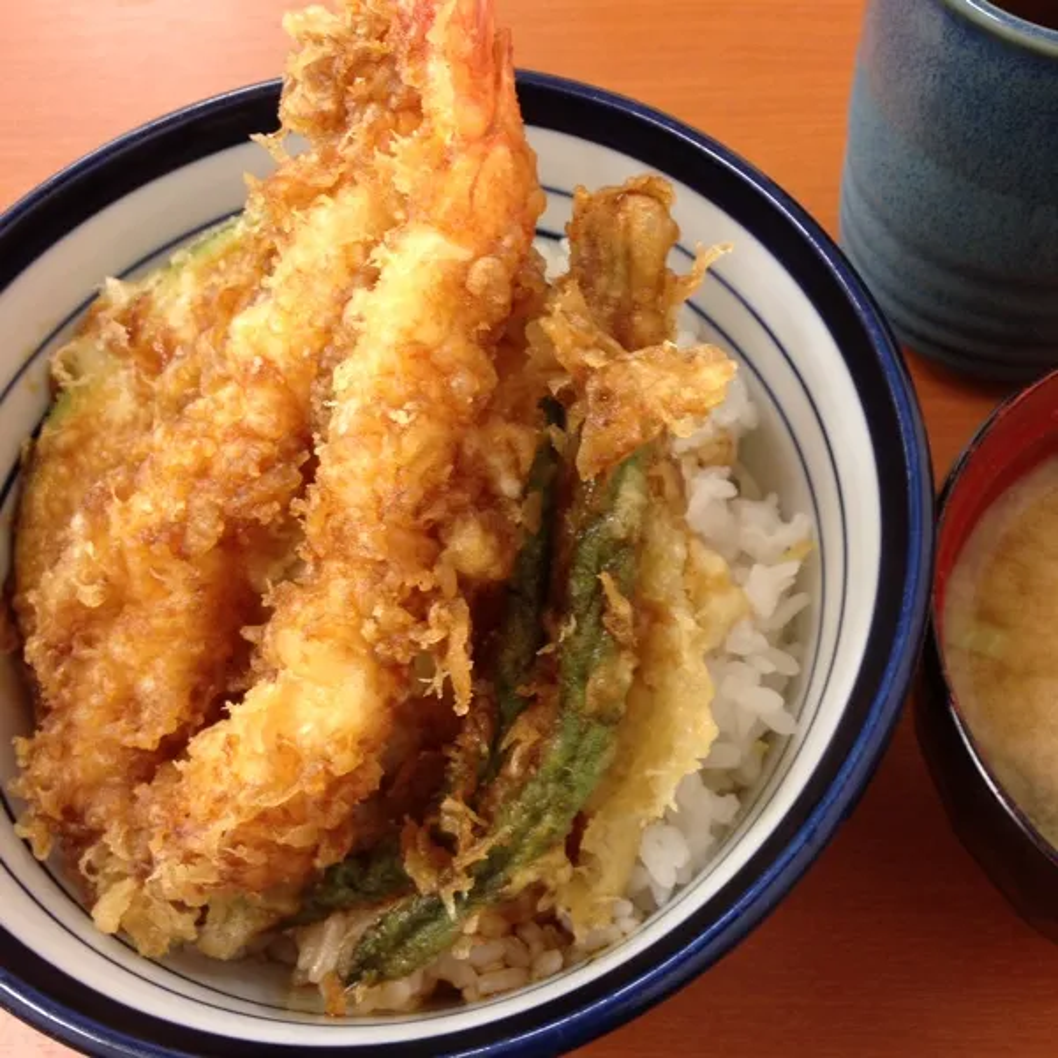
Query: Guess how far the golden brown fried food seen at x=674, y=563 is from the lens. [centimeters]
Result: 28.0 centimeters
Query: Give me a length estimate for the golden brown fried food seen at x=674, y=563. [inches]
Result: 4.6 inches
